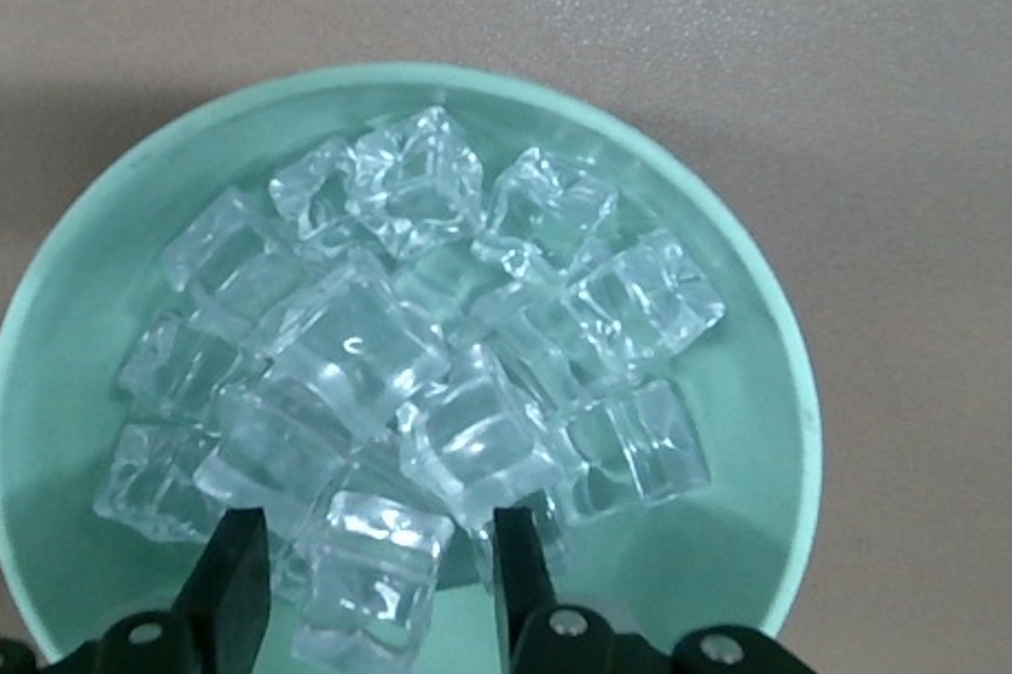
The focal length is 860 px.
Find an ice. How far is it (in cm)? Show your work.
Pixel: (416, 188)
Edge pixels: (353, 210), (478, 161)
Apparent size = √((478 − 353)² + (210 − 161)²) = 134 px
Physical size ≈ 2.4 cm
Distance from the camera = focal length × physical size / apparent size = 860 × 2.4 / 134 = 15.4 cm
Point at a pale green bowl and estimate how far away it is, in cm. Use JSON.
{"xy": [721, 553], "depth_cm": 14.6}
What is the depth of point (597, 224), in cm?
14.6
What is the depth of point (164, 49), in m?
0.179
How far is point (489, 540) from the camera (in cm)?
16.2
